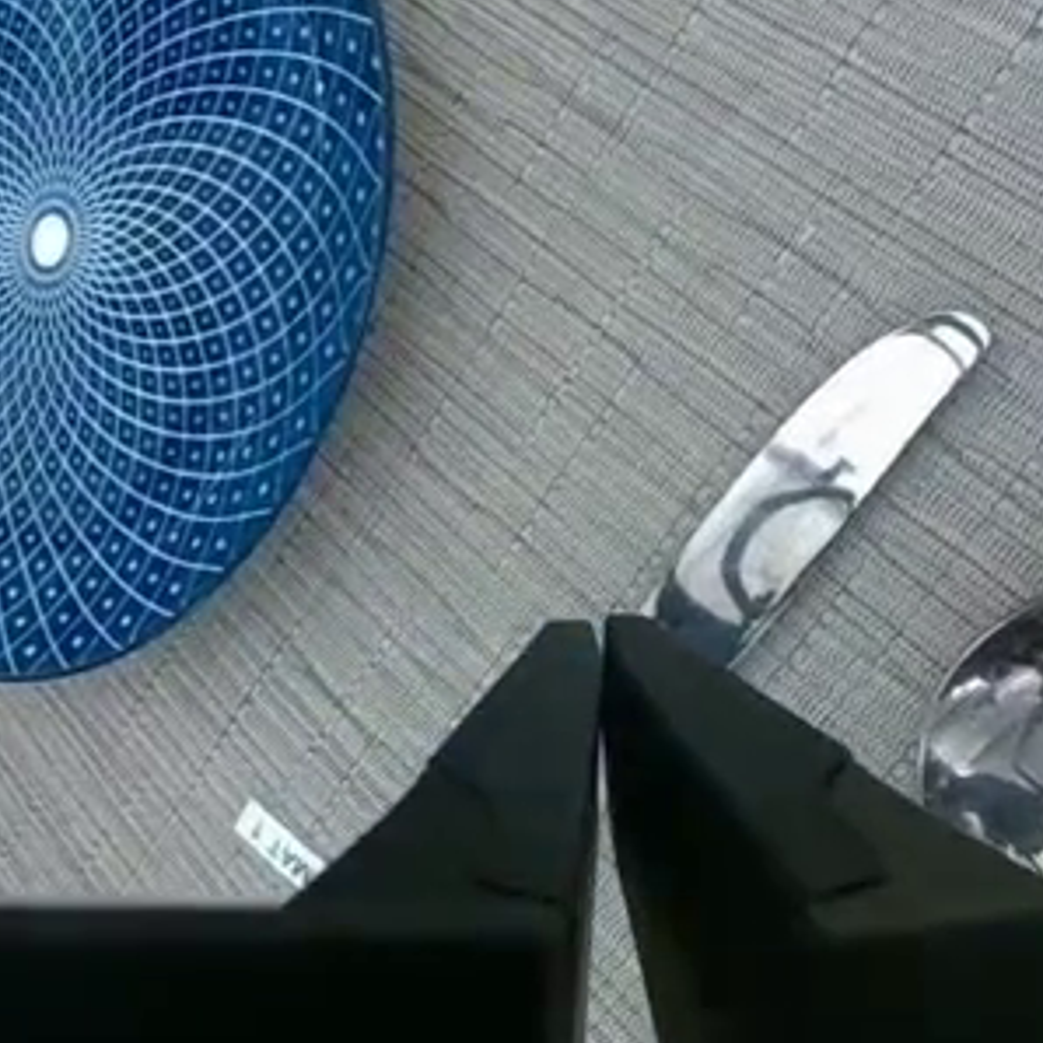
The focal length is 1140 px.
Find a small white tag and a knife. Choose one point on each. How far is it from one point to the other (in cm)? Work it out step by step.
Small white tag: at (274, 852), depth ≈ 24.3 cm
Knife: at (806, 498), depth ≈ 19.4 cm
Difference across the image ≈ 12.6 cm
Depth difference = 24.3 - 19.4 = 4.9 cm
Straight-line distance = √(difference across the image² + depth difference²) = √(12.6² + 4.9²) = 13.5 cm
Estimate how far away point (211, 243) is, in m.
0.25
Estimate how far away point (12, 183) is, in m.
0.28
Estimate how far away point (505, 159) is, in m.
0.23
